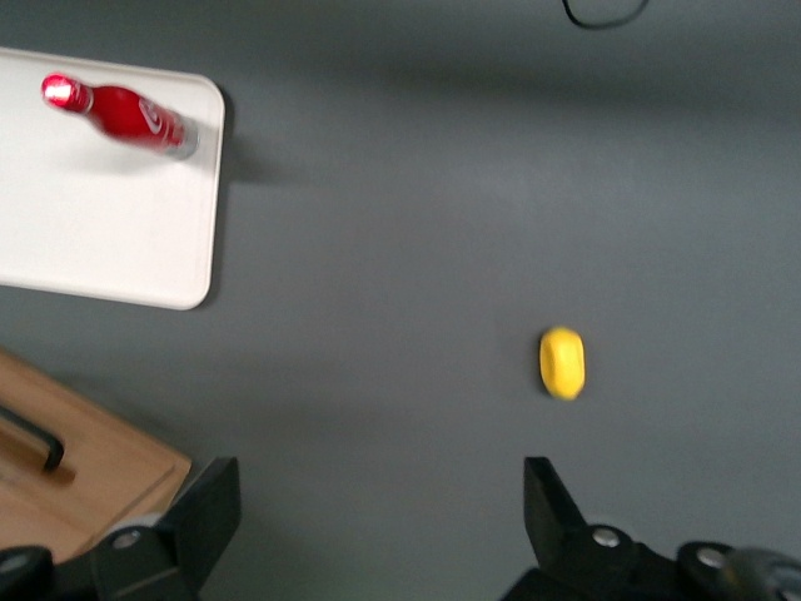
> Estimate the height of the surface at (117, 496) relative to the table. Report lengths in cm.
13.3
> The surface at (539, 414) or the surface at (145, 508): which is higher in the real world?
surface at (145, 508)
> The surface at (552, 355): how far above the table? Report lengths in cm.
3.3
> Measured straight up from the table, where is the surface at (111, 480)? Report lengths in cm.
11.8
